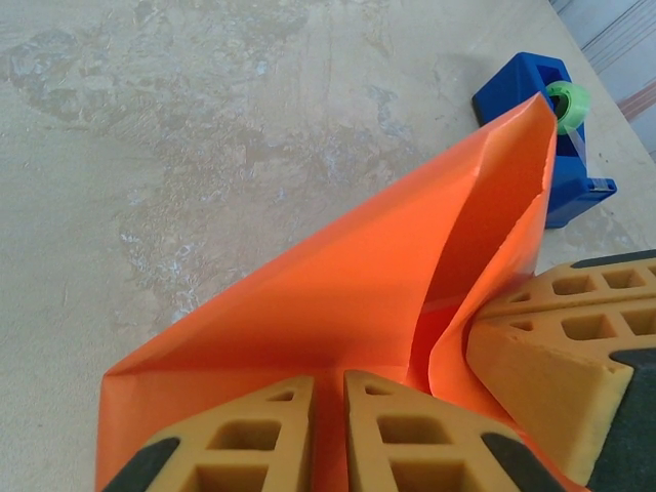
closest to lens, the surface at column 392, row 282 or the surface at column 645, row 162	The surface at column 392, row 282
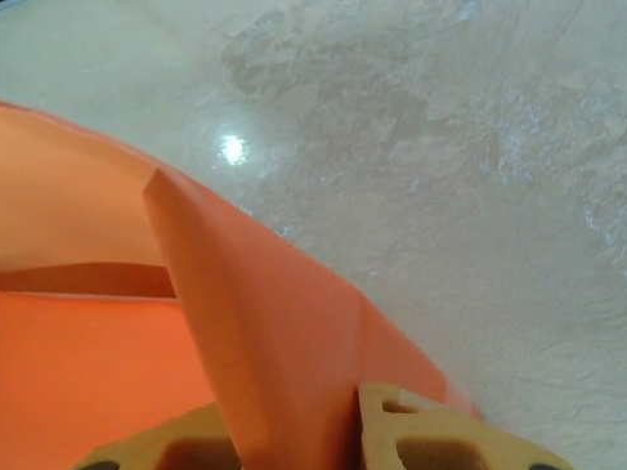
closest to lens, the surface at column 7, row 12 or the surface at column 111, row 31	The surface at column 111, row 31
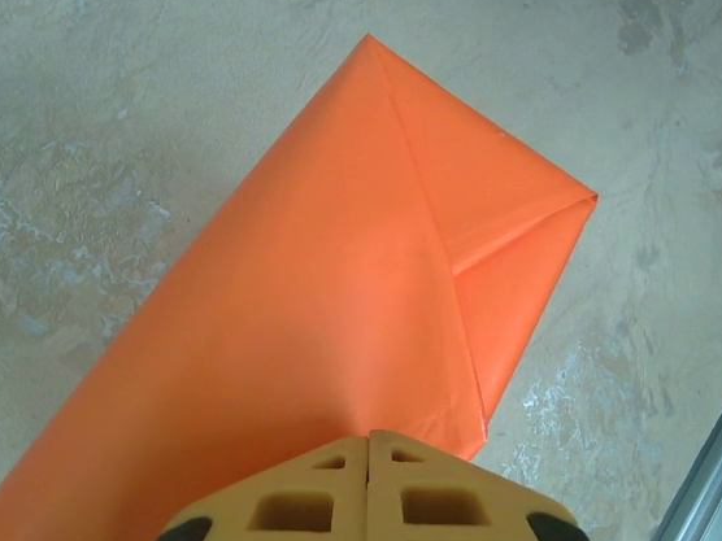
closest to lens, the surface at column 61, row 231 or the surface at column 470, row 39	The surface at column 61, row 231
